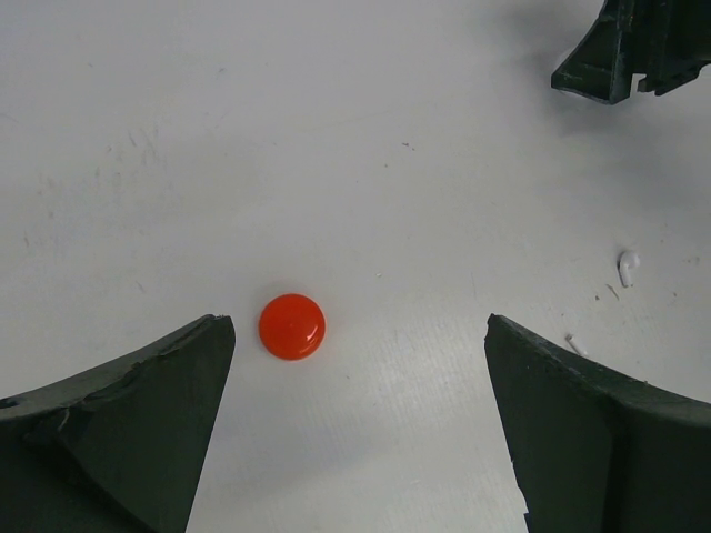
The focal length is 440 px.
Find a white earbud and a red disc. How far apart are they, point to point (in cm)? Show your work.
White earbud: pixel (628, 263), depth ≈ 37.2 cm
Red disc: pixel (292, 322), depth ≈ 31.9 cm
Offset in the image plane ≈ 28.4 cm
Depth offset = 37.2 - 31.9 = 5.3 cm
Straight-line distance = √(offset in the image plane² + depth offset²) = √(28.4² + 5.3²) = 28.9 cm
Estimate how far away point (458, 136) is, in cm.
38.9
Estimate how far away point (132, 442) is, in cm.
8.7
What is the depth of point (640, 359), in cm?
35.5
